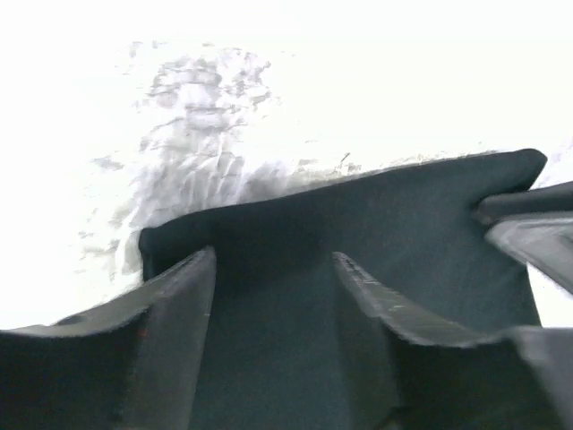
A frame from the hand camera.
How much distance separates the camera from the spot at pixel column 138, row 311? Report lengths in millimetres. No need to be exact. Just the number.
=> 82
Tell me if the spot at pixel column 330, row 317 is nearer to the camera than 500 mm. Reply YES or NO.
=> YES
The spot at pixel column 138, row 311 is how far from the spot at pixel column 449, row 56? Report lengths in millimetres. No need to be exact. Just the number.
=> 205
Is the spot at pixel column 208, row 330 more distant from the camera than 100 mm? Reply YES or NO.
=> YES
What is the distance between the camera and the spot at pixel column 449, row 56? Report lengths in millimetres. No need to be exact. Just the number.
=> 196
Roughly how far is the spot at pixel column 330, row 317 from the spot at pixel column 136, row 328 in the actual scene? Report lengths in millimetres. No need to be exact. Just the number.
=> 146
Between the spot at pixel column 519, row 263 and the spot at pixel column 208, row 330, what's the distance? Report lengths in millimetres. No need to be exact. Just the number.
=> 241
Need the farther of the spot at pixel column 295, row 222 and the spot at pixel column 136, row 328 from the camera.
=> spot at pixel column 295, row 222
